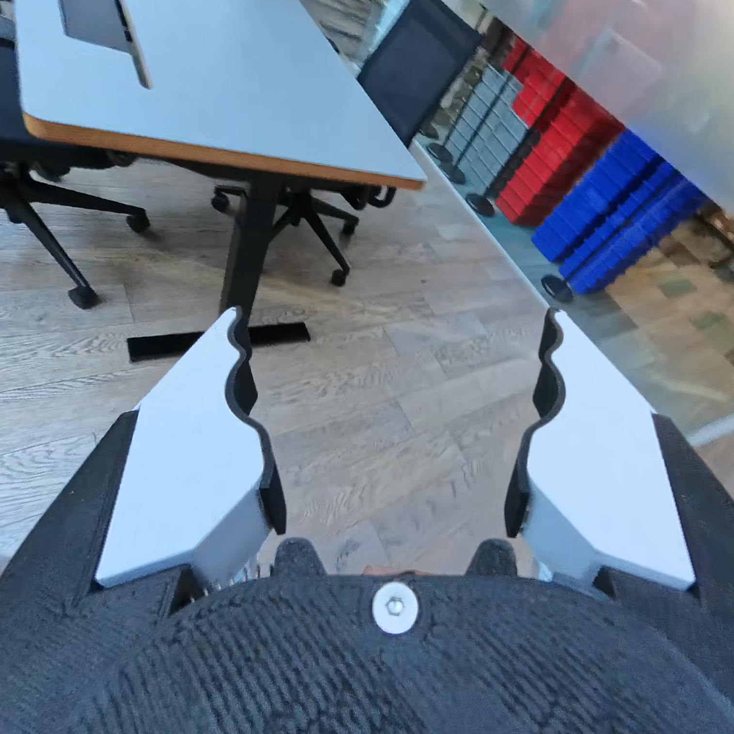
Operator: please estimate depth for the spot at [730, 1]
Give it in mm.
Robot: 1367
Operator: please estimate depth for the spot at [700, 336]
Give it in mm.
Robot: 3037
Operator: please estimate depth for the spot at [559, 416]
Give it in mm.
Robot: 82
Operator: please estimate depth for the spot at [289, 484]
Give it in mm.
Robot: 1188
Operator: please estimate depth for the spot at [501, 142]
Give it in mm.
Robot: 2620
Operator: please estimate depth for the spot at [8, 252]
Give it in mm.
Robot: 1243
